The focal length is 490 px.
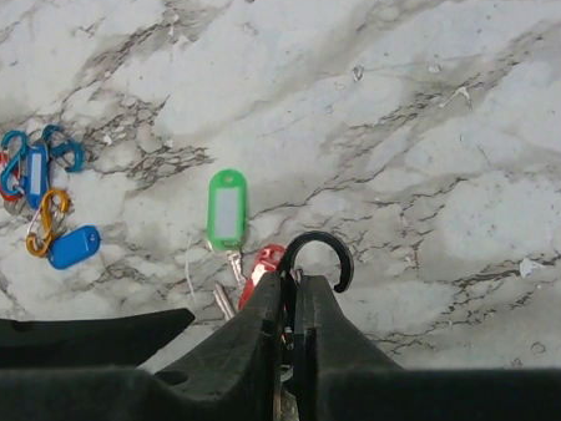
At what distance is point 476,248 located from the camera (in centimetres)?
23.0

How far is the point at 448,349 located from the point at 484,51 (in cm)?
14.8

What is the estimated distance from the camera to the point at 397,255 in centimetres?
24.8

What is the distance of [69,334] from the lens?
215mm

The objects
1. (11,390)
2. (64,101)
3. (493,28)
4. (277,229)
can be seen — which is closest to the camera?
(11,390)

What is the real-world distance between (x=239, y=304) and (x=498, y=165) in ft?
0.524

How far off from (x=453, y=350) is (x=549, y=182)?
0.092m

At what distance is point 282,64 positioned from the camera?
0.291m

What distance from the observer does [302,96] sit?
28.2 centimetres

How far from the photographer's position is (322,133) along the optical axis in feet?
0.901

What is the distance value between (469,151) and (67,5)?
319 mm

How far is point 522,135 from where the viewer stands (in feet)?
0.737

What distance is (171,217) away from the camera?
12.58 inches

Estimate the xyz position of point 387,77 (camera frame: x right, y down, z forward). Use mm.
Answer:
(57, -71, 260)

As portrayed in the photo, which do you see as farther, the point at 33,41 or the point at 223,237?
the point at 33,41

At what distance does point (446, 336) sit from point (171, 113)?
21.8cm

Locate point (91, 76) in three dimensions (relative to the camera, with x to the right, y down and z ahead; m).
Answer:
(-0.136, -0.097, 0.365)

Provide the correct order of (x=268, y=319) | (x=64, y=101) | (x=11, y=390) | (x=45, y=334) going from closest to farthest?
(x=11, y=390) < (x=268, y=319) < (x=45, y=334) < (x=64, y=101)

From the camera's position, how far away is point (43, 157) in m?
0.372

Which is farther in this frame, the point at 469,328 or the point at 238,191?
the point at 238,191

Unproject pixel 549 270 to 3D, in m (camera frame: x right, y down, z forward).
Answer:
(0.123, 0.028, 0.214)

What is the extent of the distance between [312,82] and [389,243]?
0.334 feet

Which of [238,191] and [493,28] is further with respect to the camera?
[238,191]
